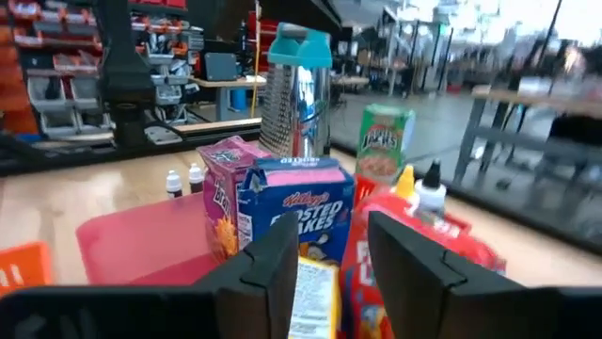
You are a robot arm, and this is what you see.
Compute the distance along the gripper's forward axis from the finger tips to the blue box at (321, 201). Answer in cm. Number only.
6.7
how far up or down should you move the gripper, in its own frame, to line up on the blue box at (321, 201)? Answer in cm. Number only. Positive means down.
2.4
